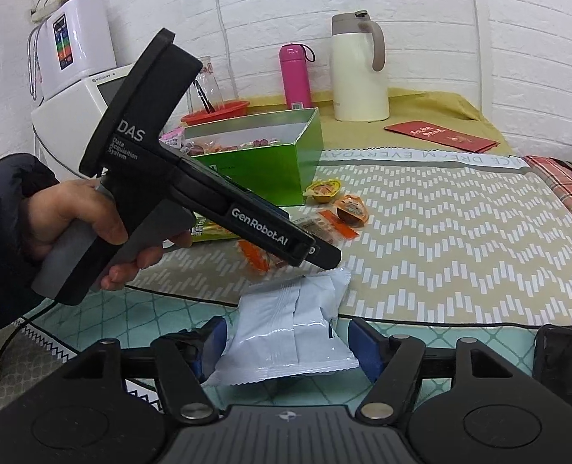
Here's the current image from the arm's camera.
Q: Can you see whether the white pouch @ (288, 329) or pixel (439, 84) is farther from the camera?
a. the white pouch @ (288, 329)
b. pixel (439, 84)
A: b. pixel (439, 84)
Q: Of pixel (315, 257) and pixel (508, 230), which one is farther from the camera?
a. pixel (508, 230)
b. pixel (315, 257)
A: a. pixel (508, 230)
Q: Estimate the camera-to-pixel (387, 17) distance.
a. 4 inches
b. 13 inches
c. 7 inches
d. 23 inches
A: d. 23 inches
